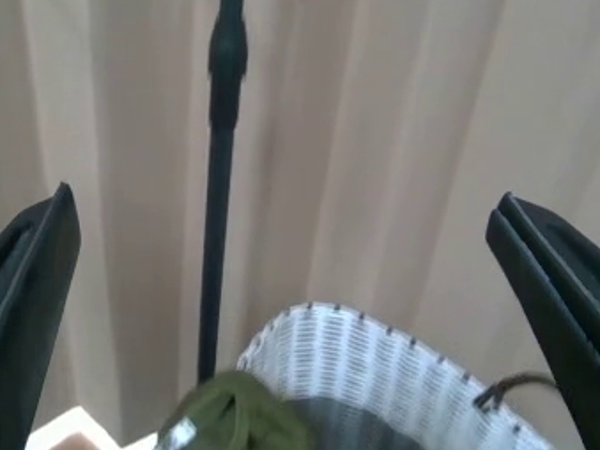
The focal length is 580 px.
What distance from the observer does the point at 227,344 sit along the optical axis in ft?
2.809

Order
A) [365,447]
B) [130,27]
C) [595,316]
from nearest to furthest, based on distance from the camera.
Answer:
[595,316]
[130,27]
[365,447]

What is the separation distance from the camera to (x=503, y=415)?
0.641 m

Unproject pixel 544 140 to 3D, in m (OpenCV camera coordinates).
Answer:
(0.283, -0.098, 0.697)

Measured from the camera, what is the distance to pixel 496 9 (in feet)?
1.977

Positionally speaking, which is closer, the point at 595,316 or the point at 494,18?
the point at 595,316

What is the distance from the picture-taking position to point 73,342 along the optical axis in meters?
0.831

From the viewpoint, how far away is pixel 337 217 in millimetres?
734

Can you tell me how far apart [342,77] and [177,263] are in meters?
0.327

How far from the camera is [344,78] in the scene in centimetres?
63.1

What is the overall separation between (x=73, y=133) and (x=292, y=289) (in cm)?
35.5

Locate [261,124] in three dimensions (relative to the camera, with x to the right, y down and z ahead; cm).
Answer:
(-4.6, -11.4, 65.5)

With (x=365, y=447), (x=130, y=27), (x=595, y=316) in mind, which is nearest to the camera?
(x=595, y=316)

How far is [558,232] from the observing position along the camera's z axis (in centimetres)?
19.2

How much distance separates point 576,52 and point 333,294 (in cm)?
41.1

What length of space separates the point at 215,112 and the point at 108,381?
603mm

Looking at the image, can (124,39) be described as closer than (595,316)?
No

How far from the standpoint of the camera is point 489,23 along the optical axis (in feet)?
2.002

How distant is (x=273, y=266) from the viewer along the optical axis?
773mm

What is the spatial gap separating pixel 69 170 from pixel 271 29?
0.289 m

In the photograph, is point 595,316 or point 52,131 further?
point 52,131

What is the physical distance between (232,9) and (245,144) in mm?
287

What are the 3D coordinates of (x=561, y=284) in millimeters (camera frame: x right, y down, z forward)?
(76, 17, 173)
